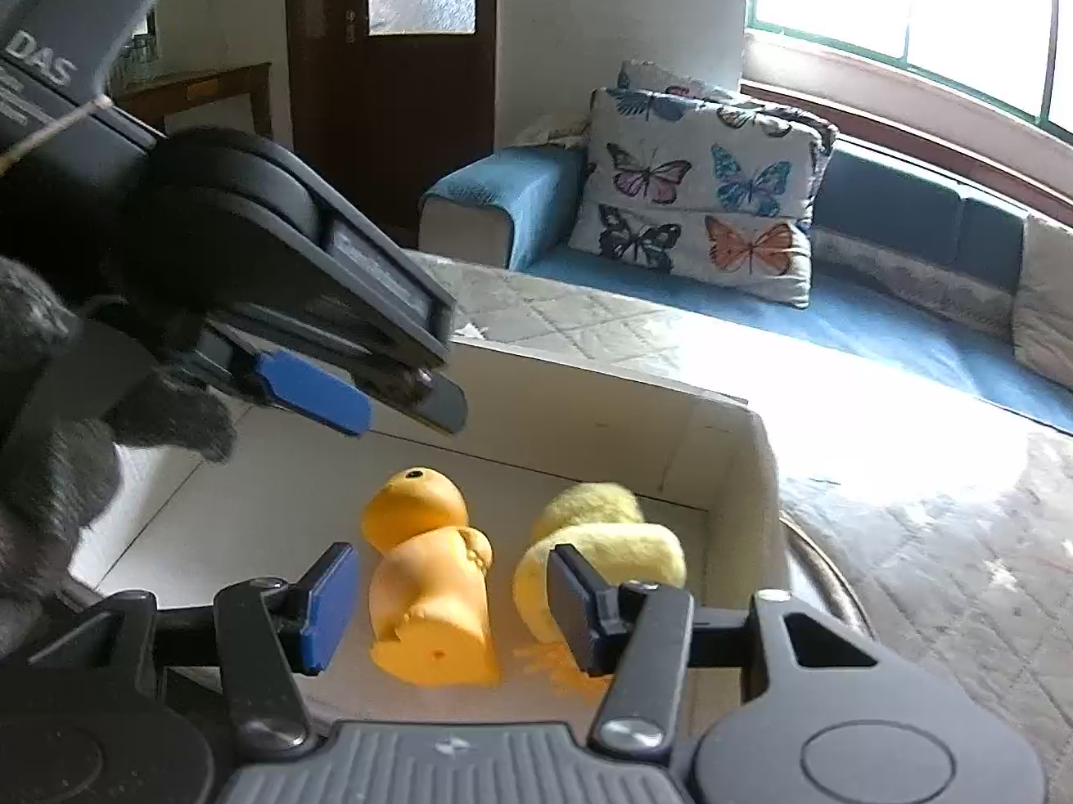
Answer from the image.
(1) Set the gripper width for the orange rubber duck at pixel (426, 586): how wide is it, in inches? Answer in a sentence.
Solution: The orange rubber duck at pixel (426, 586) has a width of 1.6 in.
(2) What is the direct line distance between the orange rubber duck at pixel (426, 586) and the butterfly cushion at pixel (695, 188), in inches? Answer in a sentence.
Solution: distance from the orange rubber duck at pixel (426, 586) to the butterfly cushion at pixel (695, 188) is roughly 55.2 in
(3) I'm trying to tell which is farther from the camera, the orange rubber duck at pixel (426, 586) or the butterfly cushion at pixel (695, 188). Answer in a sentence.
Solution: When the orange rubber duck at pixel (426, 586) and the butterfly cushion at pixel (695, 188) are compared by camera distance, the farther is the butterfly cushion.
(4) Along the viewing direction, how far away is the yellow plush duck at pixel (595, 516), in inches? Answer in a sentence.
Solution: The z-distance from the camera to the yellow plush duck at pixel (595, 516) is 9.1 in.
